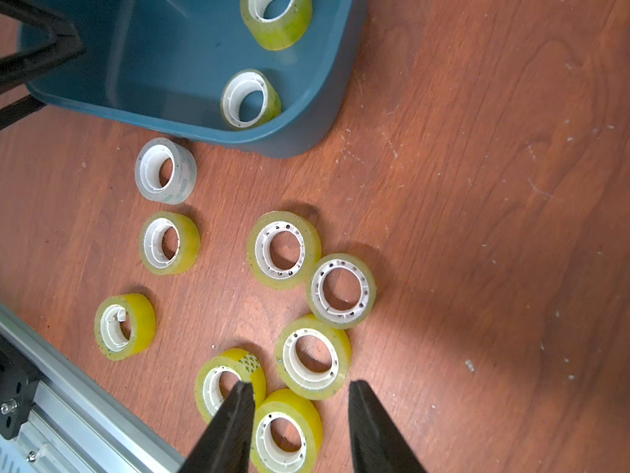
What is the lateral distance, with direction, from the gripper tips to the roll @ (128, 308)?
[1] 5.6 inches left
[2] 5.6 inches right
[1] 5.6 inches left

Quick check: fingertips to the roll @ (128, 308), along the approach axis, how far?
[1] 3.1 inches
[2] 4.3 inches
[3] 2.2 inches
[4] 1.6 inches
[2] 4.3 inches

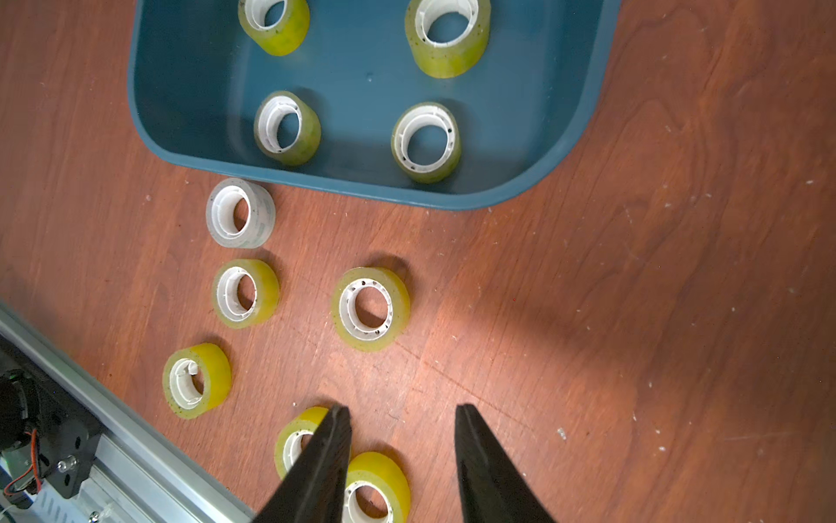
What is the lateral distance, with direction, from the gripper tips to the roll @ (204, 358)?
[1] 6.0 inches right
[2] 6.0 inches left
[2] 6.0 inches left

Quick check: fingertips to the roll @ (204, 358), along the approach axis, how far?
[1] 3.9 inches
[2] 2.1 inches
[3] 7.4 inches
[1] 3.9 inches

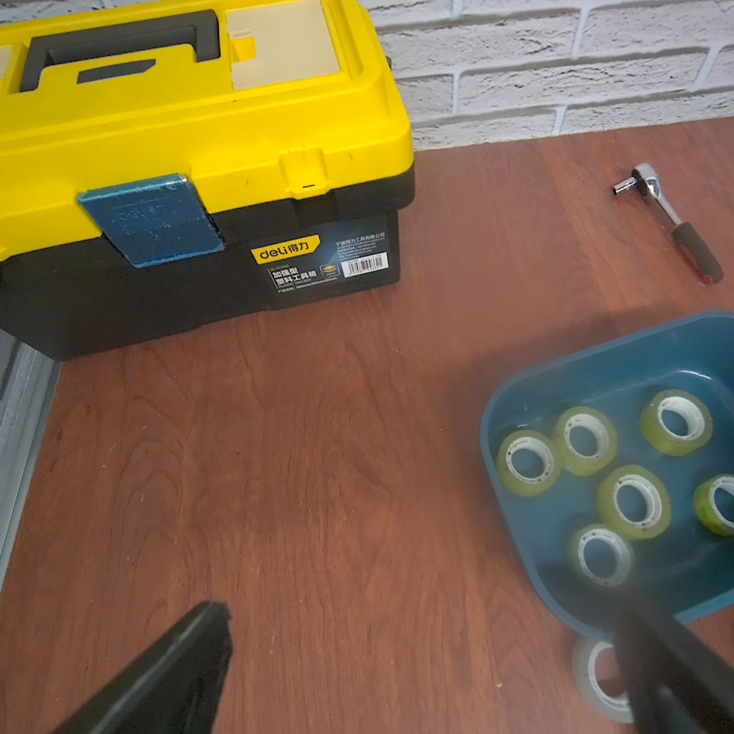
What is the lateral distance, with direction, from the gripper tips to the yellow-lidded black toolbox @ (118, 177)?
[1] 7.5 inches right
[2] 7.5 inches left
[2] 7.5 inches left

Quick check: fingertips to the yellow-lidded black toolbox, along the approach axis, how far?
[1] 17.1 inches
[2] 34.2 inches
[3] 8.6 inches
[3] 8.6 inches

